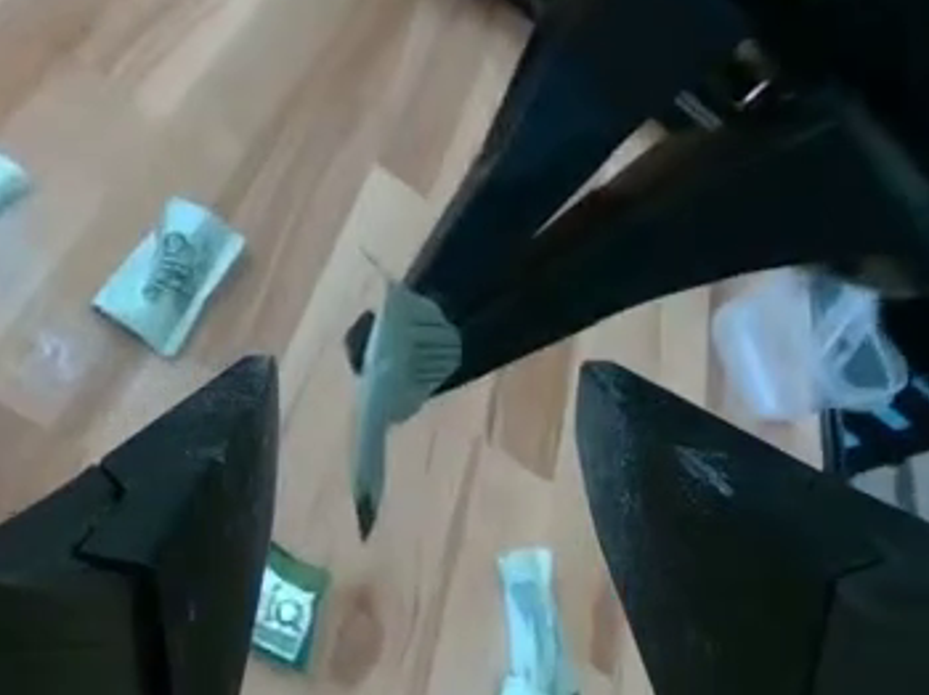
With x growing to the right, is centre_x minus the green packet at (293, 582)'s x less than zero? no
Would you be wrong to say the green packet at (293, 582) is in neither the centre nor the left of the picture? yes
